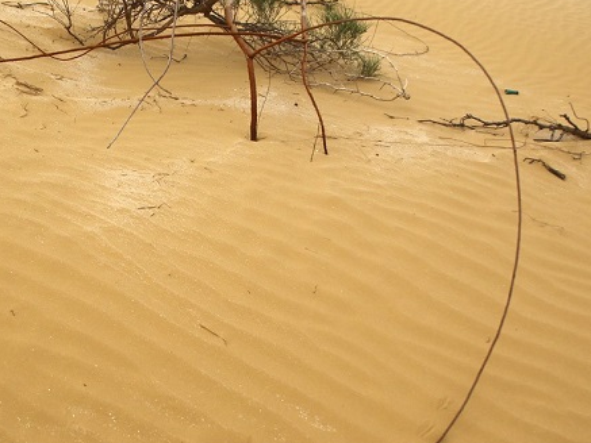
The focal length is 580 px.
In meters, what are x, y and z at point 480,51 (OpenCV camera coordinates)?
(1.99, -1.90, 6.87)

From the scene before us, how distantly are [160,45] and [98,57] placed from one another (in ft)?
2.72

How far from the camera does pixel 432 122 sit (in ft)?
15.2

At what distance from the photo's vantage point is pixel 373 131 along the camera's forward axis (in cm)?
423

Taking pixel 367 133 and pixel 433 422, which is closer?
pixel 433 422

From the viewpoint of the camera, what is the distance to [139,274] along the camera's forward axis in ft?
8.14

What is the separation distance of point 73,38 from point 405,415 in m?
3.97

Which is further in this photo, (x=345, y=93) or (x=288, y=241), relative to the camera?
(x=345, y=93)

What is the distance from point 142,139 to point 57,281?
1.30 metres

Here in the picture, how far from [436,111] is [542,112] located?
3.50ft

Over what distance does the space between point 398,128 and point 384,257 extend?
164cm

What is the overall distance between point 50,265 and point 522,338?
6.94ft

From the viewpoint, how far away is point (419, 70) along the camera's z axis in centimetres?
589

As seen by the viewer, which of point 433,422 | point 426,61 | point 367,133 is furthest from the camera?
point 426,61

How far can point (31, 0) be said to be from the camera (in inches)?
213

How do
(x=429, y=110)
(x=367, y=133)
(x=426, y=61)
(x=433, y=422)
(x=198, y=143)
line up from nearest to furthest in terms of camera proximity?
(x=433, y=422), (x=198, y=143), (x=367, y=133), (x=429, y=110), (x=426, y=61)

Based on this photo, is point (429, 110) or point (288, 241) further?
point (429, 110)

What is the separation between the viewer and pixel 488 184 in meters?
3.85

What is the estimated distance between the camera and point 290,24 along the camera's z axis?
5535mm

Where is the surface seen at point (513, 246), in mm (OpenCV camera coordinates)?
(1119, 126, 3362)

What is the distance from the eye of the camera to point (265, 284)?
8.68 ft

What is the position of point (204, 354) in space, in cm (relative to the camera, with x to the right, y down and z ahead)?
(-37, 52, 229)

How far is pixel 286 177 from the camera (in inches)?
131
